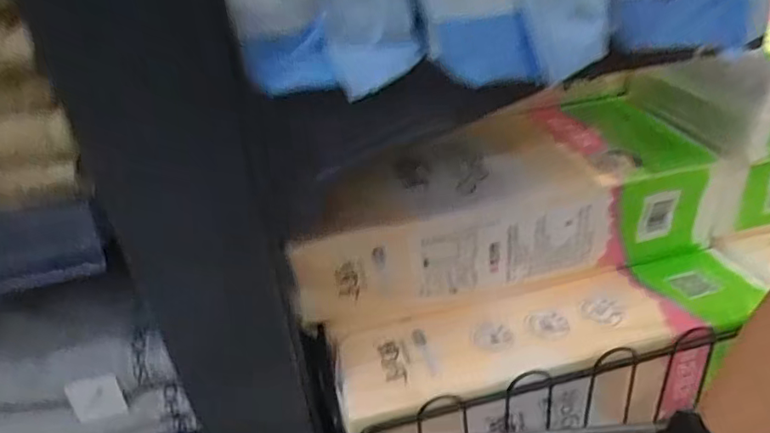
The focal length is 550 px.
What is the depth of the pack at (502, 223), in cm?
49.6
